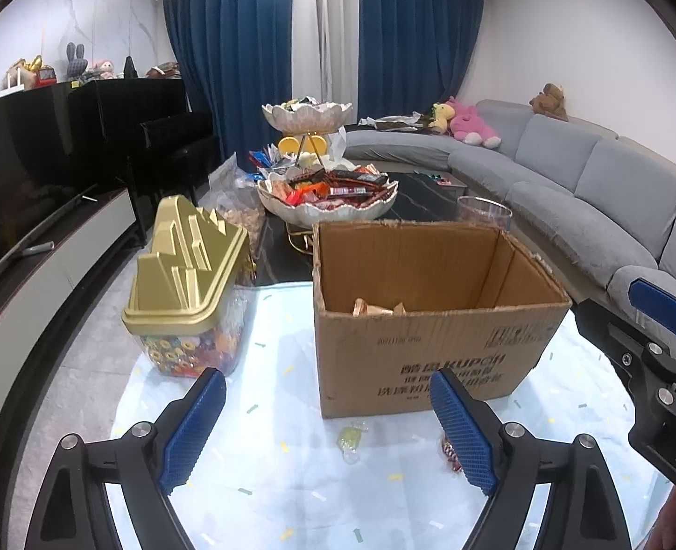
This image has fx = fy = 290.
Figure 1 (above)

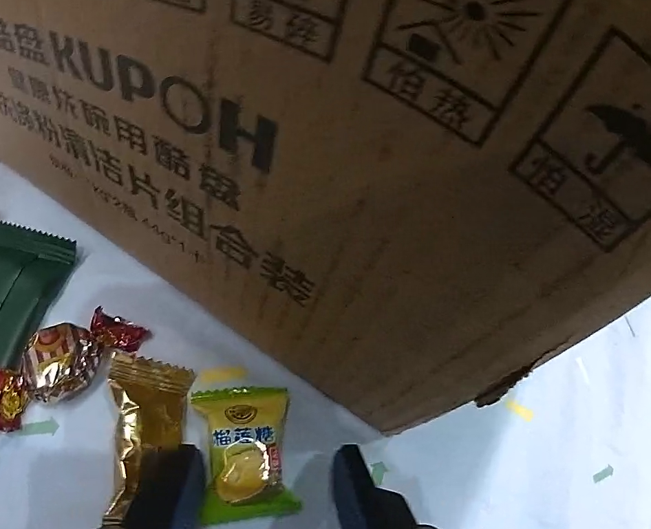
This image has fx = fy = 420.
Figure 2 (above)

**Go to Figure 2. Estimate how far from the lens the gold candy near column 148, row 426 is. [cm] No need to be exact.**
11 centimetres.

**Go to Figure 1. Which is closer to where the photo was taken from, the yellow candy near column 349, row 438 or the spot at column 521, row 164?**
The yellow candy near column 349, row 438.

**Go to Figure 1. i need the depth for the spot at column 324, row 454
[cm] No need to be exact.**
24 centimetres.

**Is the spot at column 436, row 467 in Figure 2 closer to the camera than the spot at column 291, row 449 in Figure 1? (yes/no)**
Yes.

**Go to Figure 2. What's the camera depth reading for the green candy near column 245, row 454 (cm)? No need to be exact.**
11 centimetres.

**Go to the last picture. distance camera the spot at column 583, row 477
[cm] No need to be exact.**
14 centimetres.

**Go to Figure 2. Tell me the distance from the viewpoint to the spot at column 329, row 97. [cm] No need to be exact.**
6 centimetres.

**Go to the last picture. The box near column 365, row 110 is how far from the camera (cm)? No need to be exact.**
5 centimetres.

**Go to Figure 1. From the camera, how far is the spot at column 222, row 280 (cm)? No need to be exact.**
30 centimetres.

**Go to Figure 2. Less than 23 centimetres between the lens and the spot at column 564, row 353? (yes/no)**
Yes.

